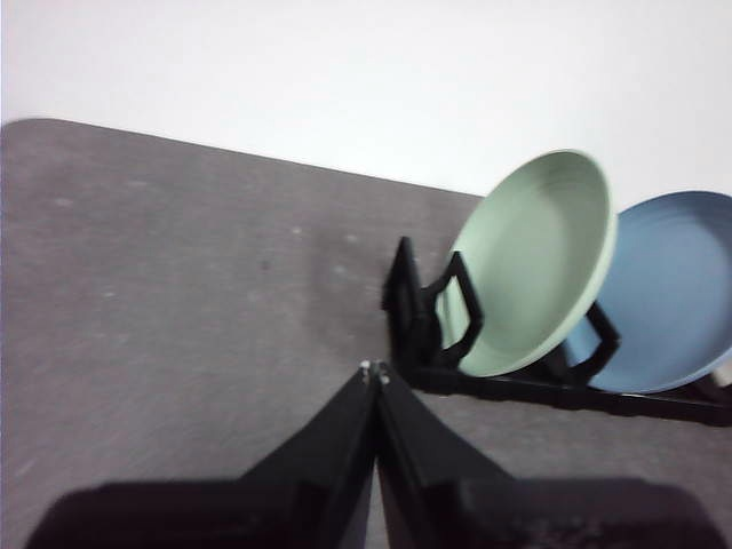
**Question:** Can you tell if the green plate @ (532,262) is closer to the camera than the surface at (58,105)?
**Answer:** Yes.

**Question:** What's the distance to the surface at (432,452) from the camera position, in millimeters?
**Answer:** About 86 millimeters.

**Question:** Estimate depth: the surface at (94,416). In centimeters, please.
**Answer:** The camera is 34.0 centimeters from the surface at (94,416).

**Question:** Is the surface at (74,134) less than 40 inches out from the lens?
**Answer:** Yes.

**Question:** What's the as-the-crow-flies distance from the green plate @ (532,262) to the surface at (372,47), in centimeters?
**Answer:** Looks like 39.4 centimeters.

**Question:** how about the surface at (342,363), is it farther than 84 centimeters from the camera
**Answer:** No.

